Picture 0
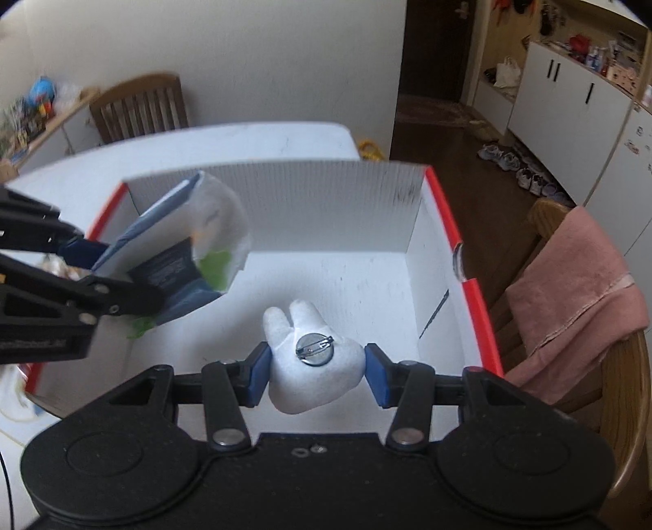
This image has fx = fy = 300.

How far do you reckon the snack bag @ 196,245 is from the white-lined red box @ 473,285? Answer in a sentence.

In the real scene, the snack bag @ 196,245 and the white-lined red box @ 473,285 are separated by 158 mm, point to point.

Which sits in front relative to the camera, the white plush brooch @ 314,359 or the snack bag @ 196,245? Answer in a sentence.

When the white plush brooch @ 314,359 and the snack bag @ 196,245 are compared by distance to the camera, the closer is the white plush brooch.

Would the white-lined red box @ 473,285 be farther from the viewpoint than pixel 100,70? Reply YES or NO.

NO.

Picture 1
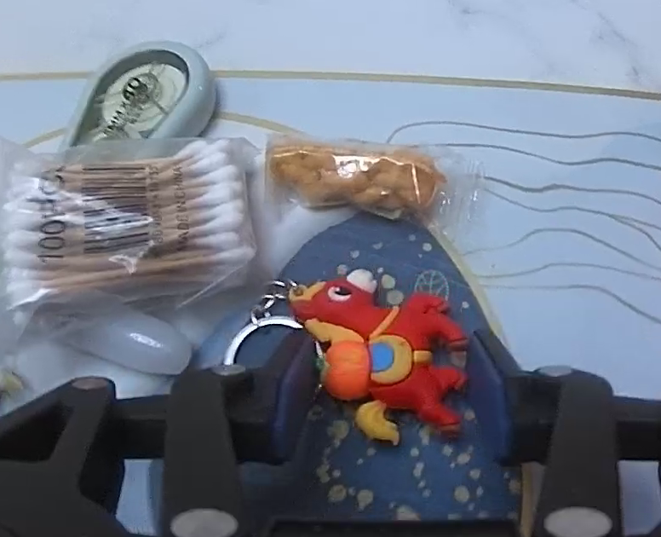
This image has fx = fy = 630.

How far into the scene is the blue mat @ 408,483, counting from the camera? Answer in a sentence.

Along the camera's viewing axis, the blue mat @ 408,483 is 164 mm out.

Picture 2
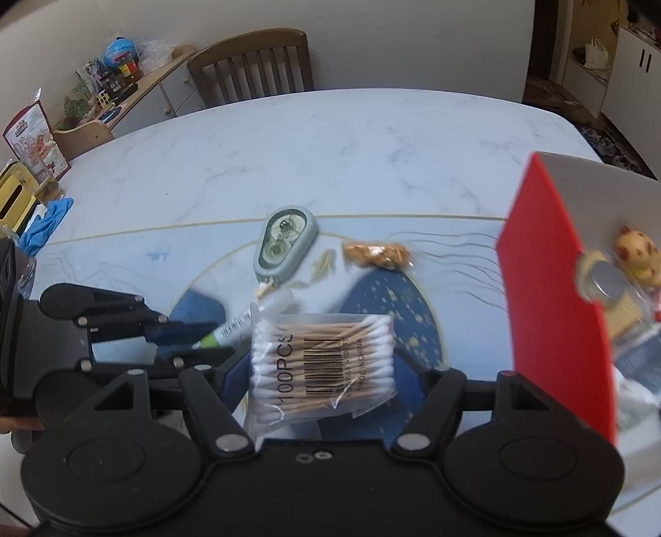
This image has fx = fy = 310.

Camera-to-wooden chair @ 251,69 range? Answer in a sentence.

The camera is separated from the wooden chair @ 251,69 by 918 mm.

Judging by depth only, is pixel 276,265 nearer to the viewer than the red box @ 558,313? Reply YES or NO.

NO.

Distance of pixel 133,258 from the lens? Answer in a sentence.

In camera coordinates, pixel 133,258 has a depth of 321 mm.

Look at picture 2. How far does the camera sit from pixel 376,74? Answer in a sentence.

Pixel 376,74 is at a depth of 954 mm.

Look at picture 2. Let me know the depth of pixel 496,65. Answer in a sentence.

The scene depth at pixel 496,65 is 822 mm.

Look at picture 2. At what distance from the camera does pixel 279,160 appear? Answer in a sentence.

The scene depth at pixel 279,160 is 364 mm.

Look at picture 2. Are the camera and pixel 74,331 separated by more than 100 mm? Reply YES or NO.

YES.

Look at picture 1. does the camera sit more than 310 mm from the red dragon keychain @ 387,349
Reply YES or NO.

NO.

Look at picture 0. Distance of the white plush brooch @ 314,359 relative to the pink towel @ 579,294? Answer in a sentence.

The pink towel @ 579,294 and the white plush brooch @ 314,359 sit about 393 mm from each other.

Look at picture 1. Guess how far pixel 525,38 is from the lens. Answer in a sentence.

The estimated depth of pixel 525,38 from the camera is 235 mm.

